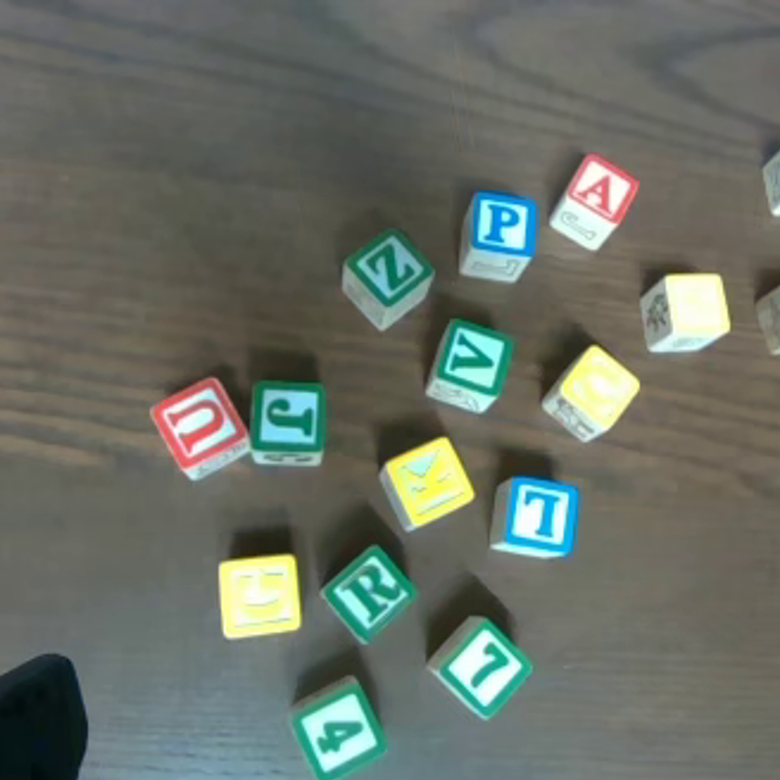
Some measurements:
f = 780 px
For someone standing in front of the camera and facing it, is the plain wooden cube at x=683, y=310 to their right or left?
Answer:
Left
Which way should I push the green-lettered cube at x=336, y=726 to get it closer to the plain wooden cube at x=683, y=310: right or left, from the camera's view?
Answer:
Right
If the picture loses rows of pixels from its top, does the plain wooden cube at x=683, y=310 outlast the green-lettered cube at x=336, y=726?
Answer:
No
